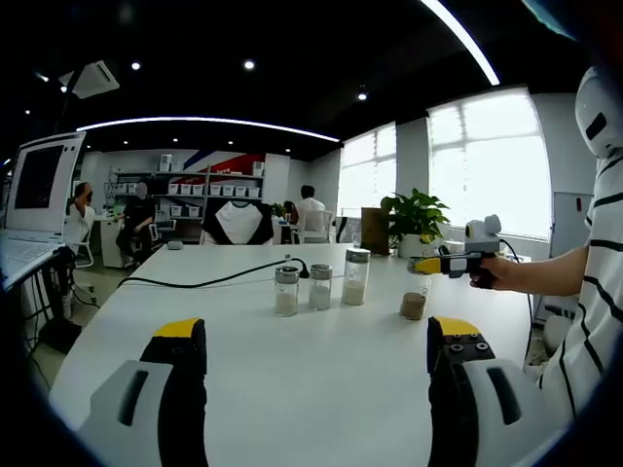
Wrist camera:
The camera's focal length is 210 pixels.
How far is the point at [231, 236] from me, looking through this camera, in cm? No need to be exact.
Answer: 120
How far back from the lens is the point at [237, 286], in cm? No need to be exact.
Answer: 48
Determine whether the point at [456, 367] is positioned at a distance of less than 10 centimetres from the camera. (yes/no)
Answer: yes
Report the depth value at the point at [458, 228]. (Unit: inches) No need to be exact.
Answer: 81
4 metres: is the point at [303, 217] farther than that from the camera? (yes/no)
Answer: no
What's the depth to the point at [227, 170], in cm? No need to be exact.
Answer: 476
